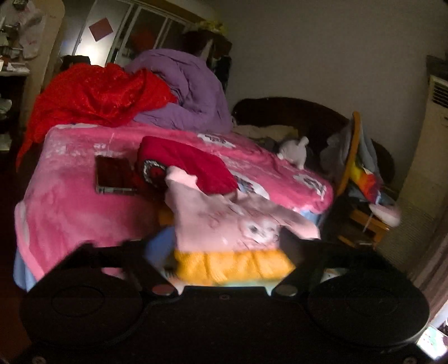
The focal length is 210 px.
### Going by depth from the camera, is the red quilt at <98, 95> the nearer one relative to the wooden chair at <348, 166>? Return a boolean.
True

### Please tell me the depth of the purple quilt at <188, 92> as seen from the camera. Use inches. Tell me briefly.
38 inches from the camera.

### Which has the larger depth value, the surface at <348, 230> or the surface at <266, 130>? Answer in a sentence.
The surface at <266, 130> is further away.

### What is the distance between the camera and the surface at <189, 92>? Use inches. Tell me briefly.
Roughly 39 inches from the viewpoint.

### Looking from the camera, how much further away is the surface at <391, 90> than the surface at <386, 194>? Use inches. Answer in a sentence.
My estimate is 16 inches.

